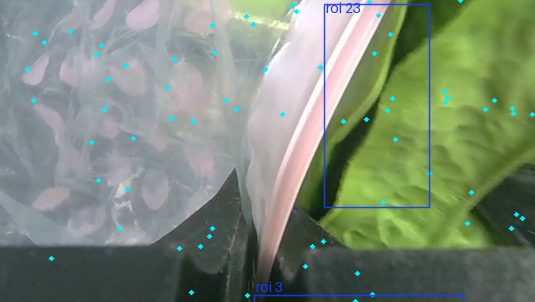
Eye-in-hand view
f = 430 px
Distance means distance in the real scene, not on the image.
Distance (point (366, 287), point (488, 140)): 7.4 cm
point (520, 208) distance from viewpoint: 10.2 cm
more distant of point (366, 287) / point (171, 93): Point (171, 93)
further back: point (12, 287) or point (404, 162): Point (404, 162)
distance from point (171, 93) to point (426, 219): 24.4 cm
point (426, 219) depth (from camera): 10.3 cm
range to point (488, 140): 9.3 cm
